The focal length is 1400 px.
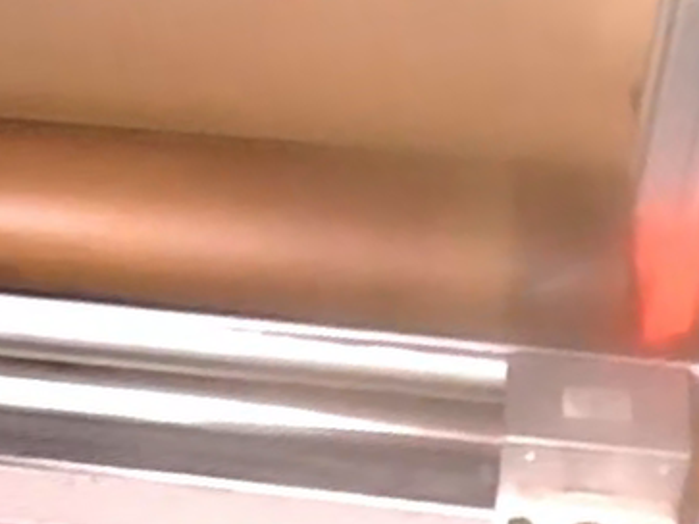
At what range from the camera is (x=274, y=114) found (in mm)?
987

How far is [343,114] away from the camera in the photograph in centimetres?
100.2

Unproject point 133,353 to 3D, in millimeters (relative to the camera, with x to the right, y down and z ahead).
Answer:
(-92, 39, 601)

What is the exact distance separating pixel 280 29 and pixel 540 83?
0.640ft

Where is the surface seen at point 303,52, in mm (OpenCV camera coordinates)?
(-33, -147, 990)

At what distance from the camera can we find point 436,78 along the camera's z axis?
1017mm

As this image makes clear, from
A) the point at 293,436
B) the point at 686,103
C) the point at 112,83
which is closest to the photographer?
the point at 686,103

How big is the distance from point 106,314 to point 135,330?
0.64 inches

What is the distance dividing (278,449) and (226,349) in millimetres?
48

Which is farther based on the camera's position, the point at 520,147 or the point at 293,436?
the point at 520,147

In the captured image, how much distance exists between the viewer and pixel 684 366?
549 millimetres

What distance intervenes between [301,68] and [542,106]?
7.10 inches

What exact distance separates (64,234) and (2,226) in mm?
30

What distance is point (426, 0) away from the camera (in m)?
1.008

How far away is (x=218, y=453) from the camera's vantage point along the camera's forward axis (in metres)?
0.596

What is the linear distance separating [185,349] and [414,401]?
3.98 inches

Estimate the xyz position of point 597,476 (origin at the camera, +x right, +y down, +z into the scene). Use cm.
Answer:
(9.7, 8.3, 54.4)

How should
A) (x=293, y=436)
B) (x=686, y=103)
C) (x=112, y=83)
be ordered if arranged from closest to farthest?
(x=686, y=103), (x=293, y=436), (x=112, y=83)

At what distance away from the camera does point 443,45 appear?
1015mm

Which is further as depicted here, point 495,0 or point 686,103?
point 495,0

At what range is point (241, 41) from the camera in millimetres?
979

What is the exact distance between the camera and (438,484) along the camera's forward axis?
1.912 feet
